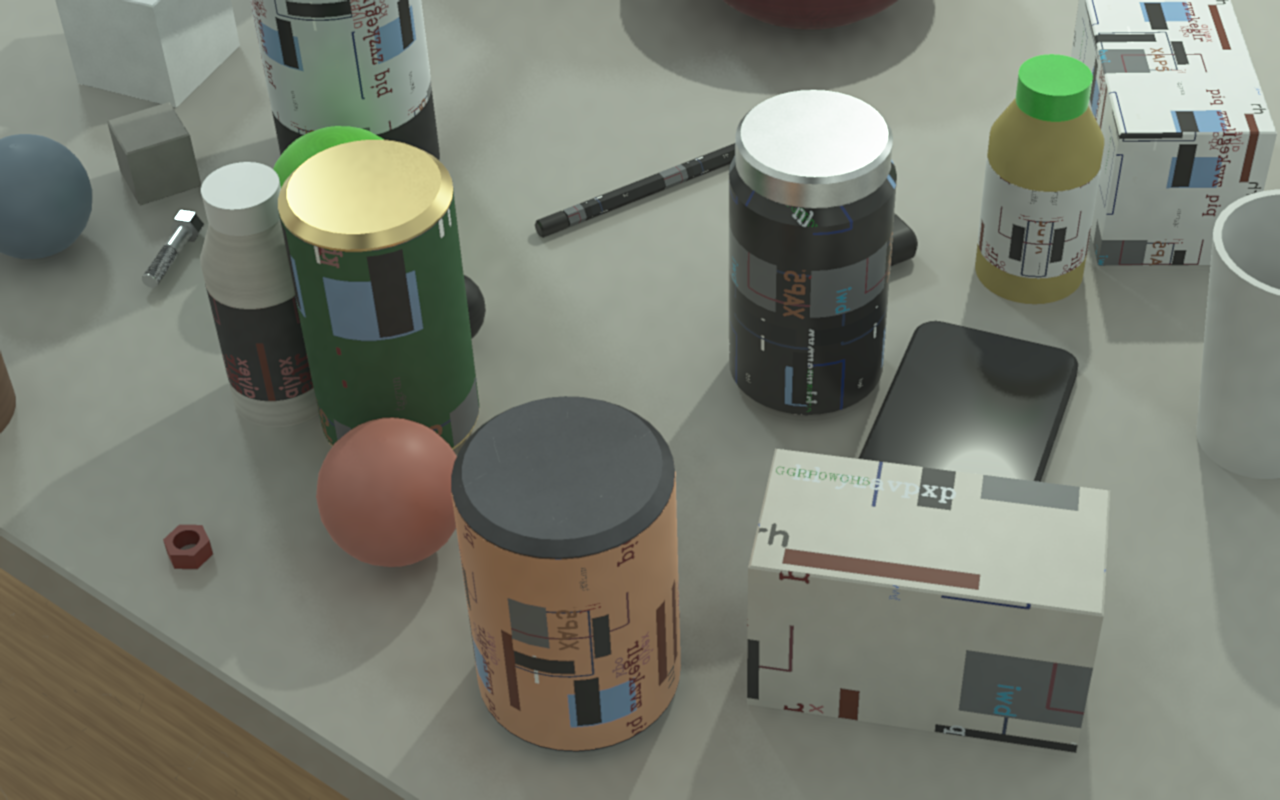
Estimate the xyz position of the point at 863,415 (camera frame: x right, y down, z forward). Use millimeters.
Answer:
(93, 6, 816)

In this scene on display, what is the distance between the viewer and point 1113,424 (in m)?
0.807

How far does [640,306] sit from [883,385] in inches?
4.57

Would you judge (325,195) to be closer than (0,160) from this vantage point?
Yes

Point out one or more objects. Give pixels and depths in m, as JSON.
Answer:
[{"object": "ball", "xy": [388, 492], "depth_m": 0.724}, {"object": "block", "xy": [154, 153], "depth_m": 0.920}]

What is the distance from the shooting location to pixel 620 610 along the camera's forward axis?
2.119ft

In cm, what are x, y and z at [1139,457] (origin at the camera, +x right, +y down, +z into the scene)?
(20.1, 2.3, 79.3)

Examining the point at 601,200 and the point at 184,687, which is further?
the point at 601,200

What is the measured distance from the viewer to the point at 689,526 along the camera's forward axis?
77.3 centimetres

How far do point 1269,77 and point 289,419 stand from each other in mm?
517

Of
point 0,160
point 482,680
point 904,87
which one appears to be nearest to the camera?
point 482,680

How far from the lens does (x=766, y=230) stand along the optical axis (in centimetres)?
75.0

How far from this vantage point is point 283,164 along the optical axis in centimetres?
85.7

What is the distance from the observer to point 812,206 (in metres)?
0.737

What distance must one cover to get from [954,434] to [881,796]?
0.174 meters

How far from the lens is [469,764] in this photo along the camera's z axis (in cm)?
69.4

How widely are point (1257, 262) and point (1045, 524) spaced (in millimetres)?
175

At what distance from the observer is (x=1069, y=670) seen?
0.659m
